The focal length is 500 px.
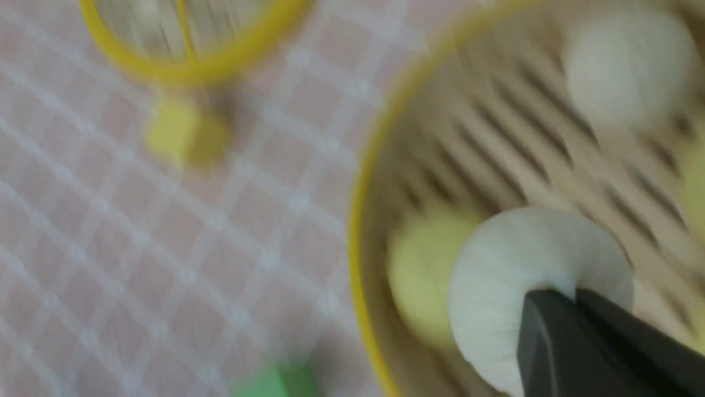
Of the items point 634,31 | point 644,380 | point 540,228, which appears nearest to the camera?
point 644,380

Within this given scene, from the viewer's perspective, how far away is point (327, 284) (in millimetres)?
296

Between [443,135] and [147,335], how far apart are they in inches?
9.39

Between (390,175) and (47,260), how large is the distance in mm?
297

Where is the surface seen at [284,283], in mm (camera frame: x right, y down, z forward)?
(-48, 47, 306)

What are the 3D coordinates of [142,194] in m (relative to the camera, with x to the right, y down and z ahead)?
(-0.160, -0.010, 0.365)

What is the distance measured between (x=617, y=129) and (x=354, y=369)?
0.182 meters

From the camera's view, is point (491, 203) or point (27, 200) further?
point (27, 200)

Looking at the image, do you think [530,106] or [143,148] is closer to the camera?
[530,106]

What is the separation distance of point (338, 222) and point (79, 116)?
0.249 meters

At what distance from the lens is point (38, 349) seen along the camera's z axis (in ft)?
1.235

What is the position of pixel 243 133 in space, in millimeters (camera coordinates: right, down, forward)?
(-81, -51, 340)

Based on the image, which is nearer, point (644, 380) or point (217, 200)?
point (644, 380)

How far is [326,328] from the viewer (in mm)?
291

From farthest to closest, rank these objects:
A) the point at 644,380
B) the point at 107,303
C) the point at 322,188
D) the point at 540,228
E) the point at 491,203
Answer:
the point at 107,303
the point at 322,188
the point at 491,203
the point at 540,228
the point at 644,380

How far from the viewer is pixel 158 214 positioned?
14.00 inches

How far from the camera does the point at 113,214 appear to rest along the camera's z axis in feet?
1.219

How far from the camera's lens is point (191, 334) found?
1.073 ft

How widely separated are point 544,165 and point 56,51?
0.409 meters

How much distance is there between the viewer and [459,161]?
26.3cm

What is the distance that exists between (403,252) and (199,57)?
0.206m

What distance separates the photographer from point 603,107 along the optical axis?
0.719ft

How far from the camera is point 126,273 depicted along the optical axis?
0.358 metres
